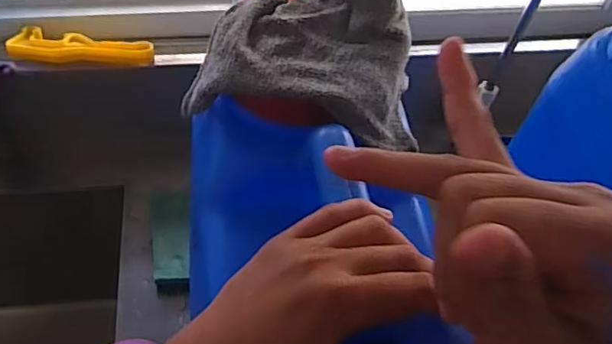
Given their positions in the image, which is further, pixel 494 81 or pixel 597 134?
pixel 494 81

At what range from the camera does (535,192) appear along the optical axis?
19.0 cm

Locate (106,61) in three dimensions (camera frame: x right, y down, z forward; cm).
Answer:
(-27.2, -15.0, 74.2)

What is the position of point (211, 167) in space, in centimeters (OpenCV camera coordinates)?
(-6.9, -0.3, 40.0)

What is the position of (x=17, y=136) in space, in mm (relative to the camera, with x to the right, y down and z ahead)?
(-449, -55, 833)

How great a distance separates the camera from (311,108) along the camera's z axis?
14.37 inches

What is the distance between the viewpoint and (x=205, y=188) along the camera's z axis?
40.5cm

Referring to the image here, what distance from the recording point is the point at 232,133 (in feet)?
1.286

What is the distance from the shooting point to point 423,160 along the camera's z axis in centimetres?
20.2

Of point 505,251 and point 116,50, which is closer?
point 505,251

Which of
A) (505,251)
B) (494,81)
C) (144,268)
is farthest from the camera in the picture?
(494,81)

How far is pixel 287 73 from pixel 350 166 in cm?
18.1

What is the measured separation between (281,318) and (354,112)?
0.162 meters

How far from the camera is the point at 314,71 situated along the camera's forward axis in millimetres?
366

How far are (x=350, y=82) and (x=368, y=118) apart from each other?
26mm

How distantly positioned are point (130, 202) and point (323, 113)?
0.497 metres

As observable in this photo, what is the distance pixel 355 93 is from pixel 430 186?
0.174 meters

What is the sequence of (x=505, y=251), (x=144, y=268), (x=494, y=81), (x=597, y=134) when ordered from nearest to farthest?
(x=505, y=251) < (x=597, y=134) < (x=144, y=268) < (x=494, y=81)

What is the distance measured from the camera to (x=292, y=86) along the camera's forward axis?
358 millimetres

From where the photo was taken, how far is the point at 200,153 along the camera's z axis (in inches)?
16.37

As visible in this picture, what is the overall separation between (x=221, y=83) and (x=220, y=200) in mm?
81

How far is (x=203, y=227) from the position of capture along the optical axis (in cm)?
39.7
